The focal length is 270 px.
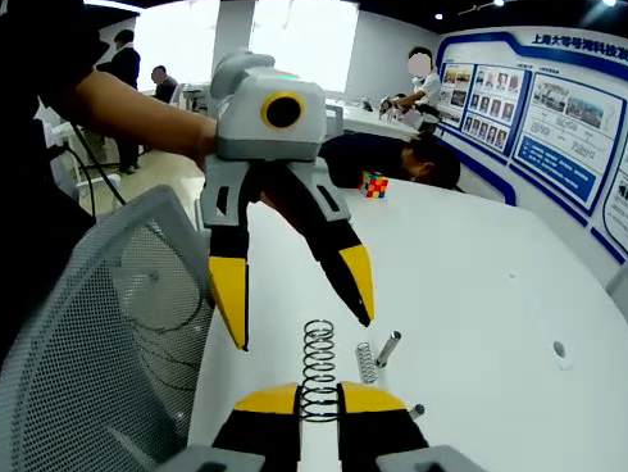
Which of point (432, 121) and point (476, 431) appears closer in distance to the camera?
point (476, 431)

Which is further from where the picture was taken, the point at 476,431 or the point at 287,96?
the point at 476,431

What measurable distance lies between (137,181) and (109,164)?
98.8 centimetres

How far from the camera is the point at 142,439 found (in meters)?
0.176

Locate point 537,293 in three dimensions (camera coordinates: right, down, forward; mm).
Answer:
(509, 118, 451)

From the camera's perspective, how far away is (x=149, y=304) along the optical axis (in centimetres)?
27.3

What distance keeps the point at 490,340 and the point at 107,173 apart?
3.853 metres

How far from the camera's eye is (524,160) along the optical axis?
6.797 ft

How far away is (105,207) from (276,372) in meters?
2.513

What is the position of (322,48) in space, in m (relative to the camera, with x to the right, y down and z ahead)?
(0.114, -3.157, 3.744)

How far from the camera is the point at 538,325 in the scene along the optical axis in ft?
1.204

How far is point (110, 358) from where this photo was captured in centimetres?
19.5

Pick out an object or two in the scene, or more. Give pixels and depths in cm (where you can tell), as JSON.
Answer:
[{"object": "spring", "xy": [319, 363]}, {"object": "pin", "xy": [387, 350], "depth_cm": 27.6}]

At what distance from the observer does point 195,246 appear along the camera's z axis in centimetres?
35.7

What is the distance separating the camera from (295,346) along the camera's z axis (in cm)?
30.5

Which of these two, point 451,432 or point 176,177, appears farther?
point 176,177

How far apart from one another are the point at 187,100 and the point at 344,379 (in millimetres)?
4925

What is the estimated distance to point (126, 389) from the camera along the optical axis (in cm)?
19.6
